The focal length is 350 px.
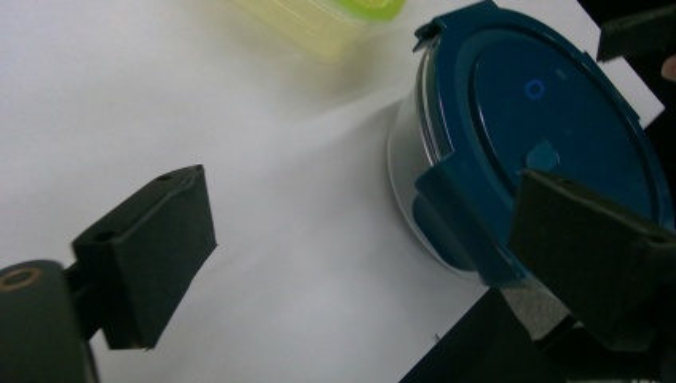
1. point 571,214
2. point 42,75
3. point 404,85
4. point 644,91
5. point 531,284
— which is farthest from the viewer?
point 644,91

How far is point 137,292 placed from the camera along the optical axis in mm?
65

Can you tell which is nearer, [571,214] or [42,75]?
[571,214]

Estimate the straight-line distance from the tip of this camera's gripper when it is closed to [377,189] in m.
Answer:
0.087

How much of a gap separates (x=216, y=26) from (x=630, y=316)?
0.207 m

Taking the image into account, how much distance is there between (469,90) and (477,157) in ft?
0.101

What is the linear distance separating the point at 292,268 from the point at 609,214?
4.76 inches

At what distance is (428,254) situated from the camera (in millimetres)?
191

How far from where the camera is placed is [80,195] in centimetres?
13.4

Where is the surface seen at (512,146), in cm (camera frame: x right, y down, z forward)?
(6.8, -1.8, 13.5)

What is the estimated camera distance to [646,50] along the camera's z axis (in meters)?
0.218

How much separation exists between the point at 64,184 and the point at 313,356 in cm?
12.1

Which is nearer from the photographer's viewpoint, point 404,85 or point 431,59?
point 431,59

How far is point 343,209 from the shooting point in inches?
7.05

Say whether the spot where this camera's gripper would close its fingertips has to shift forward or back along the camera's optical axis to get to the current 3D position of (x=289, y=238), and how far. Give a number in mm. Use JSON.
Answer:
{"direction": "forward", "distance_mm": 54}

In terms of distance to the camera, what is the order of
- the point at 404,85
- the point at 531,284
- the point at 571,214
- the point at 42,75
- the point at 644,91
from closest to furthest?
the point at 571,214 < the point at 531,284 < the point at 42,75 < the point at 404,85 < the point at 644,91

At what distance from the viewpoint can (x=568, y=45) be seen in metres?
0.187

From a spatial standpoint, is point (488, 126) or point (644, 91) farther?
point (644, 91)

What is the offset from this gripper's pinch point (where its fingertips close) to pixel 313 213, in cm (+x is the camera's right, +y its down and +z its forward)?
(-1.7, 1.5, 6.4)

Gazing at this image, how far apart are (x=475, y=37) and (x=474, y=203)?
8.4cm

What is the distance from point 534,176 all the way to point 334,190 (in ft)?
0.357

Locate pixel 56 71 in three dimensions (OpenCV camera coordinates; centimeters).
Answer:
(-12.0, -5.1, 14.6)

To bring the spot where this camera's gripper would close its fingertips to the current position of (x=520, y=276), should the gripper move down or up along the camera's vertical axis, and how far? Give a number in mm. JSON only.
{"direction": "down", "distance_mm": 34}

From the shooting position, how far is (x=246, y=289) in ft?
0.480

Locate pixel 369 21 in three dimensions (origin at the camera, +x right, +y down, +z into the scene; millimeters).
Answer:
(15, -81, 163)

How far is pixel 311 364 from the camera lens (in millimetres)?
146

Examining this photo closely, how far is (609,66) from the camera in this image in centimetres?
35.6
